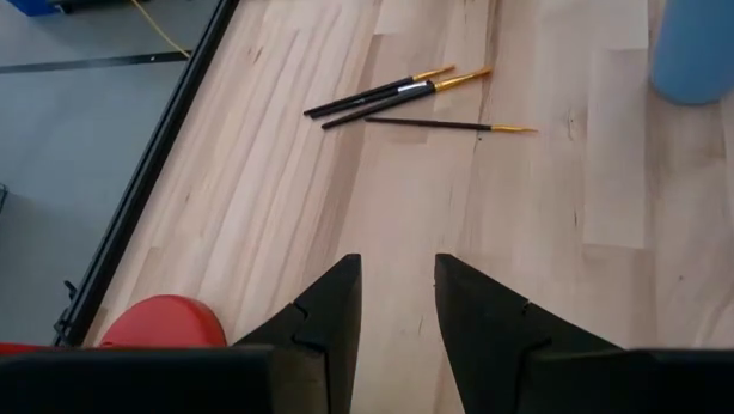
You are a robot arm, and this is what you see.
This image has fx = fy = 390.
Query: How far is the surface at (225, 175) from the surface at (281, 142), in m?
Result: about 0.078m
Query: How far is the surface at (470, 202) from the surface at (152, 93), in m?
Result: about 2.204m
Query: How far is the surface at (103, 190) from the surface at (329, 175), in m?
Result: about 1.925m
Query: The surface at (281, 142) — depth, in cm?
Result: about 44.3cm
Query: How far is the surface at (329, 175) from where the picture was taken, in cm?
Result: about 40.3cm
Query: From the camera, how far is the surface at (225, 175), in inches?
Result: about 17.8in
